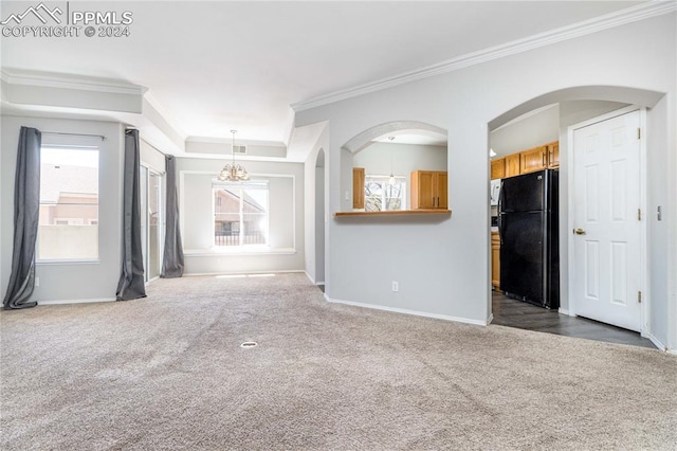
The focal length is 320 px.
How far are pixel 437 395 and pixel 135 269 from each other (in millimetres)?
4648

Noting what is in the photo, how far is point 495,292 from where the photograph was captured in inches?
200

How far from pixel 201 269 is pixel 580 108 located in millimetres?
7103

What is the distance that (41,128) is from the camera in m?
4.41

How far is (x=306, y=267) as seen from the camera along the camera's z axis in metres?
7.27

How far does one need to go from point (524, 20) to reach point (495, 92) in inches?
25.2

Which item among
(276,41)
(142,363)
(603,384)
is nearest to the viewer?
(603,384)

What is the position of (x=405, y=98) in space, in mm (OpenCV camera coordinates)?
(802, -1510, 3855)

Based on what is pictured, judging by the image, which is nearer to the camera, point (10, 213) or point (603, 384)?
point (603, 384)

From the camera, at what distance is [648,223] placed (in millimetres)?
2889

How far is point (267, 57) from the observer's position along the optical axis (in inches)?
136

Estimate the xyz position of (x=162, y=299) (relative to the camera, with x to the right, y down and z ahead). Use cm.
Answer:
(-259, 108, 474)

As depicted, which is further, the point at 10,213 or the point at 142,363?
the point at 10,213

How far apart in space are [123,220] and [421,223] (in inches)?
165

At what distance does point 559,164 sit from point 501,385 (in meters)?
3.30

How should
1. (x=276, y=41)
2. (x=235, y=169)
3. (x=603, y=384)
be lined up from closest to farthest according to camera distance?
(x=603, y=384), (x=276, y=41), (x=235, y=169)

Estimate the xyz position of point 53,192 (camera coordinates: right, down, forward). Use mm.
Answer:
(-4015, -469, 4547)

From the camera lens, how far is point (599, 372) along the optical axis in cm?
227

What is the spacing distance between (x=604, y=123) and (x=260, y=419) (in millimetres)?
4214

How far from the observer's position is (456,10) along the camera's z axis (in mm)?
2682

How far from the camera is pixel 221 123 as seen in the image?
5.78 metres

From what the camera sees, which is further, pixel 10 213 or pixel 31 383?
pixel 10 213

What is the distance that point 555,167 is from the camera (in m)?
4.31
